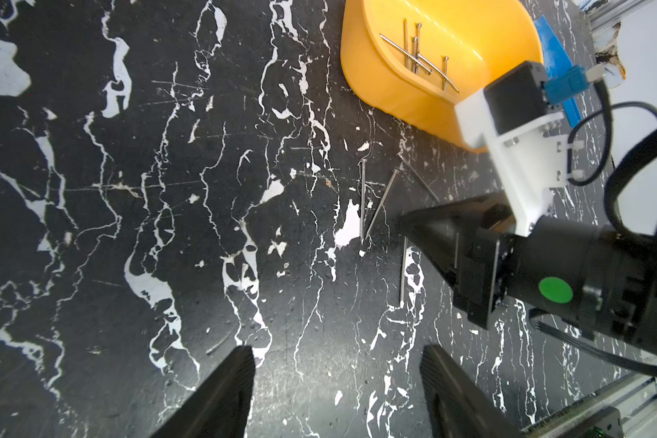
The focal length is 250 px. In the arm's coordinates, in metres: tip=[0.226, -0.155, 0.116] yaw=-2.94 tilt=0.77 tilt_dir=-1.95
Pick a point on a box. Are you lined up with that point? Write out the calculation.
Box: pixel (377, 80)
Going straight down, the gripper lands at: (272, 309)
Error right in the image ≈ 0.070 m
Error up in the image ≈ 0.172 m
Image right, in the arm's axes = (cos(yaw), sin(yaw)) = (cos(-2.94), sin(-2.94)) = (-0.980, -0.200)
Image up, in the arm's axes = (-sin(yaw), cos(yaw)) = (0.200, -0.980)
Move = error right · image right + error up · image up = 0.070 · (-0.980, -0.200) + 0.172 · (0.200, -0.980) = (-0.034, -0.183) m
Goal = tip + move = (0.226, -0.155) + (-0.034, -0.183) = (0.192, -0.338) m
Length of the move = √((-0.034)² + (-0.183)²) = 0.186 m
Lined up (within 0.02 m)? 0.186 ≥ 0.02, so no
